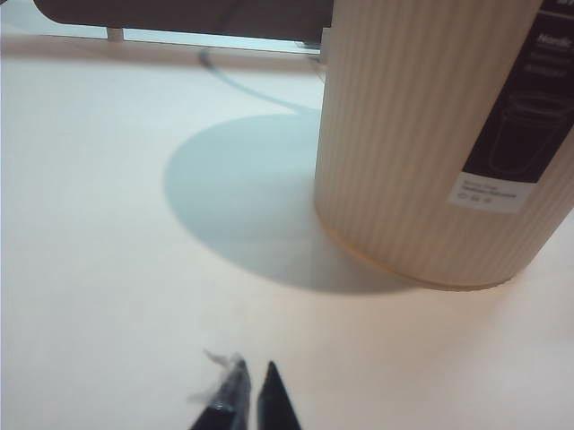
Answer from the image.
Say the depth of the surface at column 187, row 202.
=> It's 336 mm away.
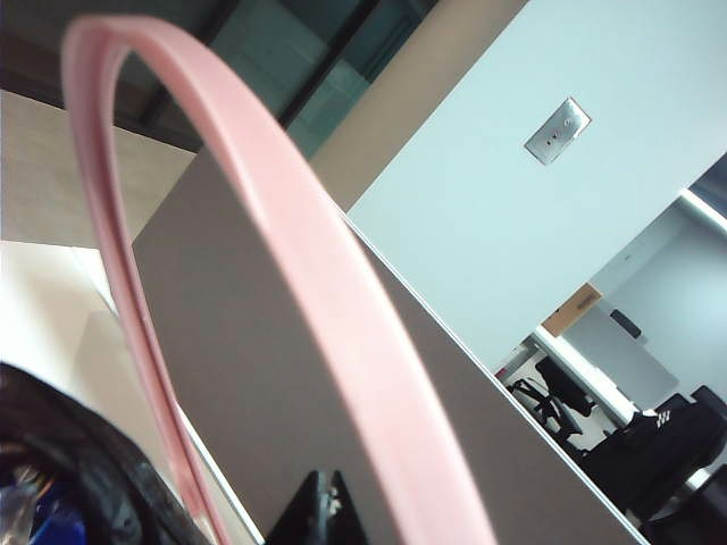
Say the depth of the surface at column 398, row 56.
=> It's 2638 mm away.
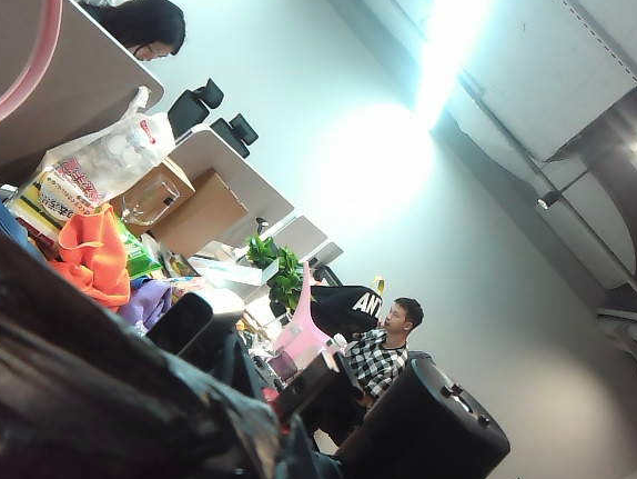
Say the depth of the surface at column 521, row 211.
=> It's 4696 mm away.
